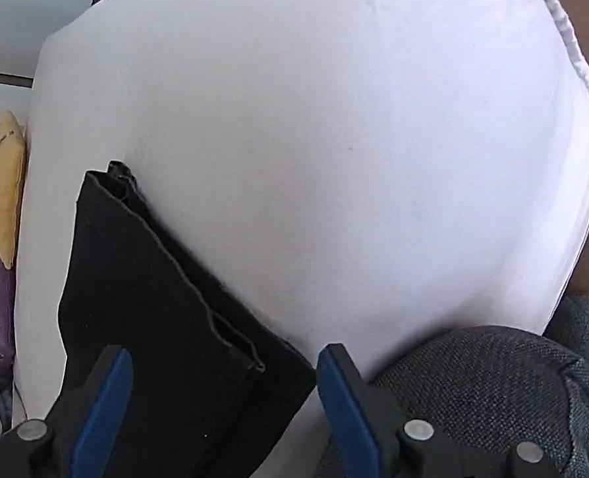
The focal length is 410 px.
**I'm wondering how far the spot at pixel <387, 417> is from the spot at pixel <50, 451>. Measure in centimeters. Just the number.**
7.4

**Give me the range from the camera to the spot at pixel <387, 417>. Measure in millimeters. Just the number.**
84

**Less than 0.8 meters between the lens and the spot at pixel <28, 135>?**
no

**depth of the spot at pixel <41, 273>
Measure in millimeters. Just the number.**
668

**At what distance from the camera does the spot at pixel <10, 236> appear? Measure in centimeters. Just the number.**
104.0

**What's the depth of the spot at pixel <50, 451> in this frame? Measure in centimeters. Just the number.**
6.3

